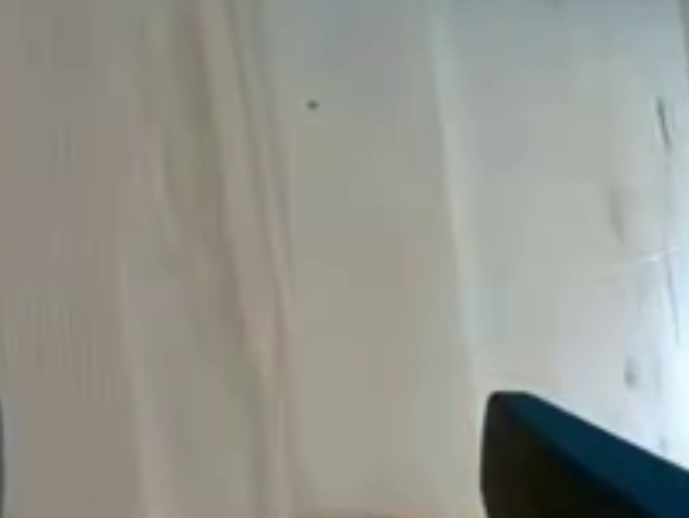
Operator: Guess how far the spot at pixel (498, 135) is from the lens. Answer in a sentence.
Robot: Along the camera's viewing axis, the spot at pixel (498, 135) is 30.1 cm out.
Operator: Under 60 cm from the camera, the spot at pixel (365, 214)? True or false?
Robot: True
Operator: Find the distance between the spot at pixel (221, 368) and the spot at pixel (677, 29). Answer in a sentence.
Robot: The distance separating the spot at pixel (221, 368) and the spot at pixel (677, 29) is roughly 17.3 cm.
Operator: Which of the spot at pixel (677, 29) and the spot at pixel (221, 162) is at the front, depth-wise? Answer in a sentence.
Robot: Between the spot at pixel (677, 29) and the spot at pixel (221, 162), the one closer to the camera is the spot at pixel (221, 162).
